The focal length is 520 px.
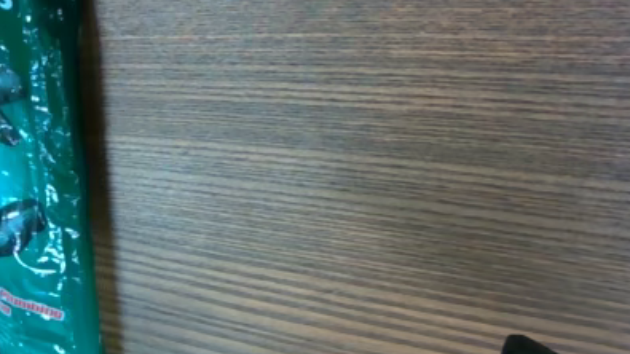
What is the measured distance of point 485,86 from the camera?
127 mm

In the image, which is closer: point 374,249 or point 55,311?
point 374,249

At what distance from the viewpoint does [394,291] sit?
0.166m

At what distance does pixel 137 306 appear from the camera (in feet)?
0.684

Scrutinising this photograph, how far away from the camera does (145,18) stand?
140 mm

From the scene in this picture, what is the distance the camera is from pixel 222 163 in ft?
0.522

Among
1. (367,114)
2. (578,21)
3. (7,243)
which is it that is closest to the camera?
(578,21)

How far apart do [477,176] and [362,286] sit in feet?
0.173

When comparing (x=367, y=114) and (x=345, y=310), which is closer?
(x=367, y=114)

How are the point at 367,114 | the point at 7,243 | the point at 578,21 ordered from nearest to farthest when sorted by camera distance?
the point at 578,21
the point at 367,114
the point at 7,243

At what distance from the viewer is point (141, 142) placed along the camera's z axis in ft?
0.536

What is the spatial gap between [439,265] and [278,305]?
5.9 cm

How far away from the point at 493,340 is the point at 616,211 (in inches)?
2.16

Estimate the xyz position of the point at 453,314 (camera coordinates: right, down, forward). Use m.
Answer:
(0.041, 0.042, 0.164)

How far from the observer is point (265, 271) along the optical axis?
178mm

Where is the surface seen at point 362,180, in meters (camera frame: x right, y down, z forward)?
(0.013, 0.001, 0.149)

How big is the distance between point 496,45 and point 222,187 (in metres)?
0.088

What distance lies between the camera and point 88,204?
0.607 feet

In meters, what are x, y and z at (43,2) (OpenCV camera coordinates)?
(-0.075, -0.048, 0.133)

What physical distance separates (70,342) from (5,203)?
0.073m

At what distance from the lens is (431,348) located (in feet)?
0.572

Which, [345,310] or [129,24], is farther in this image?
[345,310]

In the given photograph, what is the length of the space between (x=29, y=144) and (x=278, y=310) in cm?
10.2
